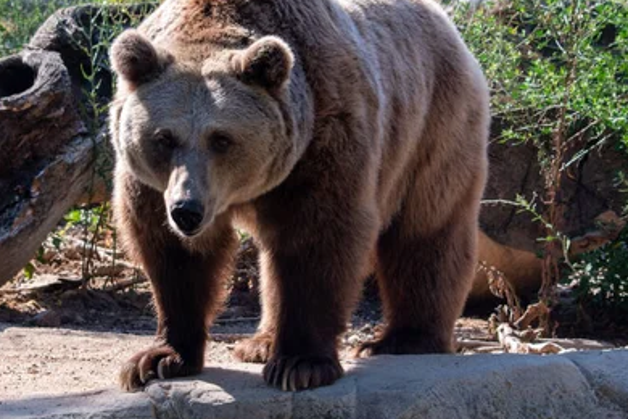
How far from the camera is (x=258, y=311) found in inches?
579

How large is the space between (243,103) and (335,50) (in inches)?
30.7

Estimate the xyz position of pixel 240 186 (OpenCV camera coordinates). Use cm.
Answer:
(-26, -8, 820)

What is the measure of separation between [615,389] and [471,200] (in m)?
2.51

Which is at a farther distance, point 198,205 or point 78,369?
point 78,369

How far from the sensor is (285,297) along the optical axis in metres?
8.43

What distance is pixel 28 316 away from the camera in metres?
13.0

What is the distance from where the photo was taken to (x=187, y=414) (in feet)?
25.0

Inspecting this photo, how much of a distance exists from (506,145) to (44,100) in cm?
335

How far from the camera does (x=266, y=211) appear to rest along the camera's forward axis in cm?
862

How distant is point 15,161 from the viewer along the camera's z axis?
41.4 ft

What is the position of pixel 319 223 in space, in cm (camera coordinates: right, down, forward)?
(2, 5, 834)

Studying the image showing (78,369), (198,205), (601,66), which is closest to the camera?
(198,205)

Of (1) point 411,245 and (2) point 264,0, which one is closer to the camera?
(2) point 264,0

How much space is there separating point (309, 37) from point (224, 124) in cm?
84

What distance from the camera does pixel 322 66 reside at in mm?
8656

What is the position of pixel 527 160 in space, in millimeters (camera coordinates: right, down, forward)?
(1331, -306, 14524)

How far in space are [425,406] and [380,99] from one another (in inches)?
66.6

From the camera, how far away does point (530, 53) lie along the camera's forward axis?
46.8 feet

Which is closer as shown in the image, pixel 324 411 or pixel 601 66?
pixel 324 411

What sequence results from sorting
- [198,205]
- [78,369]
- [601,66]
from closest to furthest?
[198,205] < [78,369] < [601,66]

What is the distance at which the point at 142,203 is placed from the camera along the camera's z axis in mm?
8631

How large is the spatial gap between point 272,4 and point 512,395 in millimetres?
1750
